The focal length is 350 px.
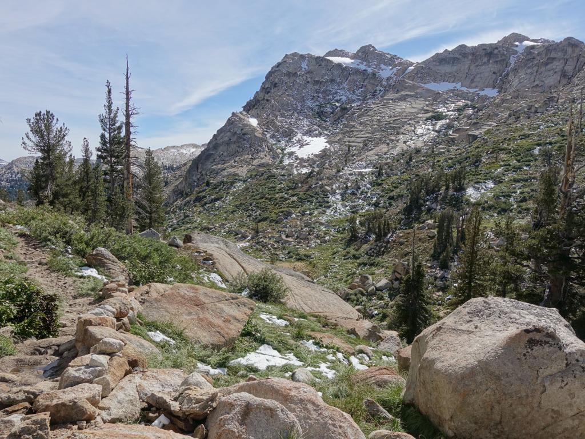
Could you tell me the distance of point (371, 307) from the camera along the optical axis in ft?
86.1

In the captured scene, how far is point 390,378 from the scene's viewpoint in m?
5.65

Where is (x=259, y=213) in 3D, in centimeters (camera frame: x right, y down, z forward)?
(-704, -126, 7269)

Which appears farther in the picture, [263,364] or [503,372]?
[263,364]

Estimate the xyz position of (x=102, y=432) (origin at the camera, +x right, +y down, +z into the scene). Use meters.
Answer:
(-1.46, 1.63, 2.65)

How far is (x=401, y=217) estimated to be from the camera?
51.2 m

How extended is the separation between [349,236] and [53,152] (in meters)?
37.0

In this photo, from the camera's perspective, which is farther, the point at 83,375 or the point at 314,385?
the point at 314,385

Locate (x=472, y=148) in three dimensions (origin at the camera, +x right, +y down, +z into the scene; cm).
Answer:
(3984, -1577, 7656)

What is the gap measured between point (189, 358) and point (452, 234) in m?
33.7

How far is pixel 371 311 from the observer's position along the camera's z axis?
2555 cm

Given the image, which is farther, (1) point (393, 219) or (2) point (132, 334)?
(1) point (393, 219)

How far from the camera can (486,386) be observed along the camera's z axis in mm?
3785

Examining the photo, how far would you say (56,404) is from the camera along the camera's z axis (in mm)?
2781

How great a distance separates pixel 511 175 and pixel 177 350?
60013mm

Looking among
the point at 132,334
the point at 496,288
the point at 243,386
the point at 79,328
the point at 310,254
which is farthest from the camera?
the point at 310,254

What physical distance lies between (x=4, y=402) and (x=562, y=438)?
5.36 metres

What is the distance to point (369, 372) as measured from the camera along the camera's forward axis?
601cm

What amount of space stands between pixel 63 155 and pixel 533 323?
37.1 m

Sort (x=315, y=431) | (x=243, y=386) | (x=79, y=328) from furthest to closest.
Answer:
(x=79, y=328), (x=243, y=386), (x=315, y=431)

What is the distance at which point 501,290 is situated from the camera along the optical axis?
15.4 metres

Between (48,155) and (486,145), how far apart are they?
78.7 metres

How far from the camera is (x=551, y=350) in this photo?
153 inches
